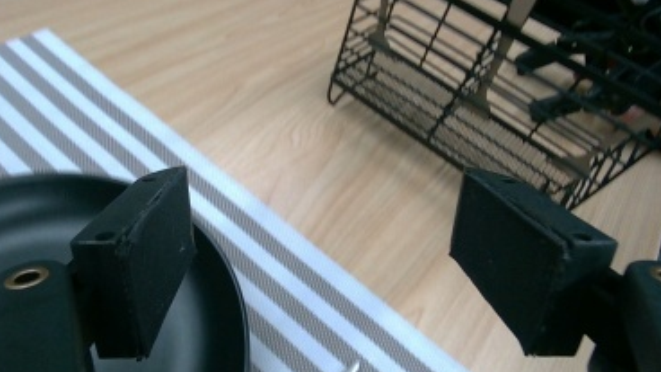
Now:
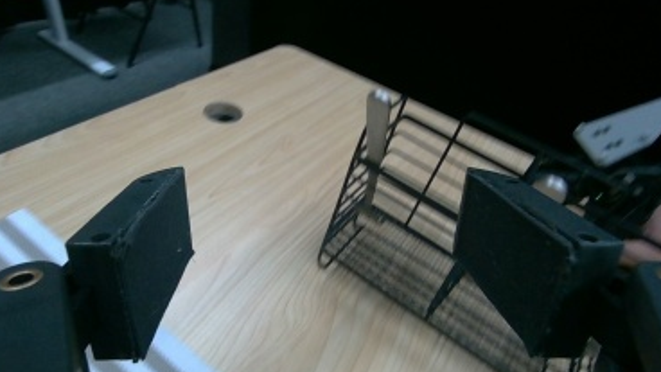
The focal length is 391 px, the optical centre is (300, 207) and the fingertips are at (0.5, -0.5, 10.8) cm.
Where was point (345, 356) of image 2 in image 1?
[345, 174]
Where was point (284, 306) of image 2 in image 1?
[291, 129]
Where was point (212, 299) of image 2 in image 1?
[224, 116]
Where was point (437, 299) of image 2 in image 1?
[436, 124]
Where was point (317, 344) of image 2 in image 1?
[318, 161]
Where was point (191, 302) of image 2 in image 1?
[202, 117]
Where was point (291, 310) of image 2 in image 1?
[298, 133]
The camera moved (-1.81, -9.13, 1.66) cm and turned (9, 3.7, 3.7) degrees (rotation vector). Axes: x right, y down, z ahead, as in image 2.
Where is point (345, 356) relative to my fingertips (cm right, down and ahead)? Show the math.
Match in image 1: (345, 174)
Lens distortion: small
Corrected for the turn = (345, 174) rotated by (-9, -3.7, -3.7) degrees = (319, 234)
Shift in y = 234 - 356 = -122 px
Pixels from centre = 234 - 207 = 27 px
Depth = (focal length · move down - pixels from centre · move ahead) / shift = (391 · (-9.13) - 27 · 1.66) / (-122) = (-3569.83 - 44.82) / (-122) = -3614.65 / (-122) = 29.6 cm
Right of the camera ≈ 3.5 cm
Down from the camera ≈ 11.4 cm
From the fingertips = (right, down, depth) - fingertips = (3.5, 11.4, 29.6) - (0.5, -0.5, 10.8) = (3.0, 11.9, 18.8) cm
Between the fingers? no
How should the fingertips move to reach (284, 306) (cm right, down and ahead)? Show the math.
Match in image 1: (291, 129)
Lens distortion: small
Corrected for the turn = (291, 129) rotated by (-9, -3.7, -3.7) degrees = (263, 193)
Shift in y = 193 - 306 = -113 px
Pixels from centre = 193 - 207 = -14 px
Depth = (focal length · move down - pixels from centre · move ahead) / shift = (391 · (-9.13) - (-14) · 1.66) / (-113) = (-3569.83 - (-23.24)) / (-113) = -3546.59 / (-113) = 31.4 cm
Right of the camera = (x - centre x) · depth / focal length = (284 - 300) · 31.4 / 391 = -1.3 cm
Down from the camera = (y - centre y) · depth / focal length = (306 - 207) · 31.4 / 391 = 8.0 cm
From the fingertips = (right, down, depth) - fingertips = (-1.3, 8.0, 31.4) - (0.5, -0.5, 10.8) = (-1.8, 8.5, 20.6) cm
Between the fingers? no
